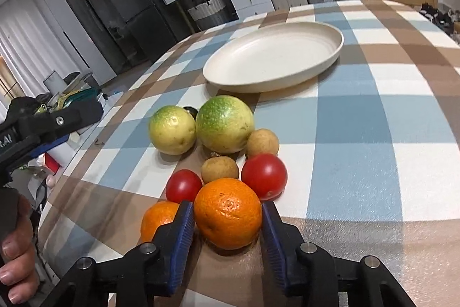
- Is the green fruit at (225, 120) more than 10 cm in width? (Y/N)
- N.
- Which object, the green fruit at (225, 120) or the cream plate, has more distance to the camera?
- The cream plate.
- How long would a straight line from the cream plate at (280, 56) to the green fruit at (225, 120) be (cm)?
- 17.9 cm.
